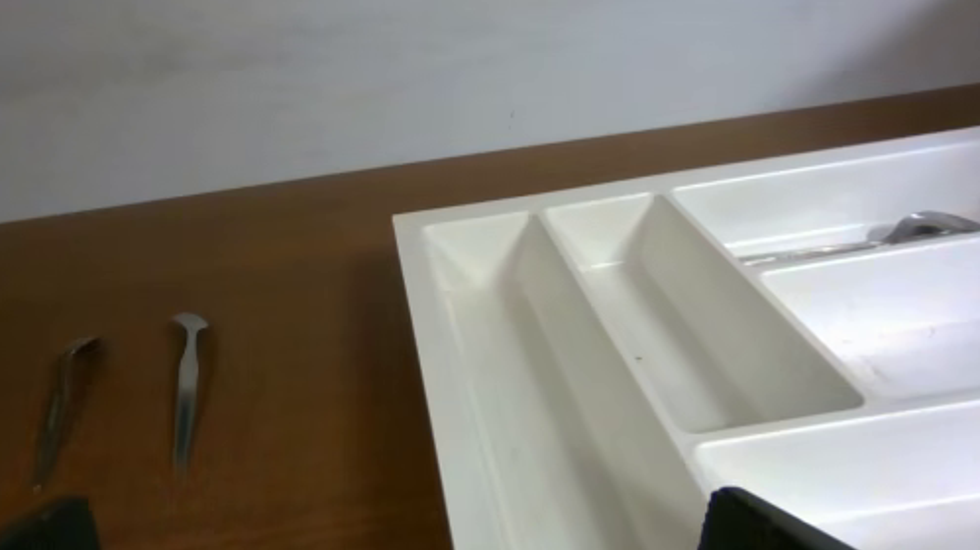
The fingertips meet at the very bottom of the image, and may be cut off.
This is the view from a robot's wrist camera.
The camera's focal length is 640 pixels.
How far must I translate sideways so my jaws align with the metal utensil near (191,321)?
=> Left by 14.4 cm.
How far to go forward till I'm level with the metal utensil near (191,321)?
=> About 30.7 cm.
